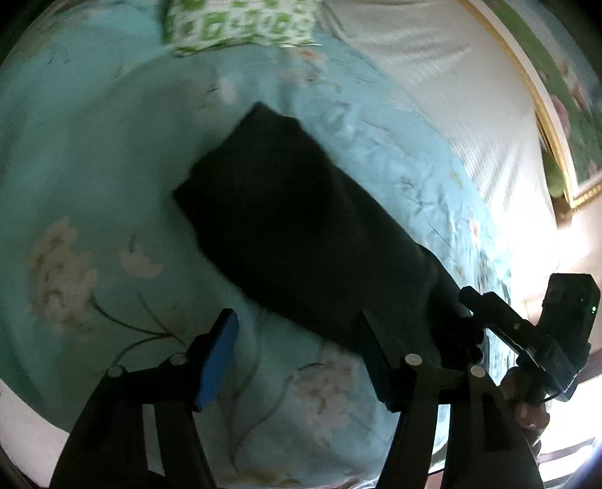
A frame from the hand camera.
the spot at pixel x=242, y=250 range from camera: 14 cm
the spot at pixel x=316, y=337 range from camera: 16 cm
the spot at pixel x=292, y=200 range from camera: 16 cm
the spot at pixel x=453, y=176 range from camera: 49 cm
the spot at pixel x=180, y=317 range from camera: 12 cm
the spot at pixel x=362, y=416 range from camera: 16 cm
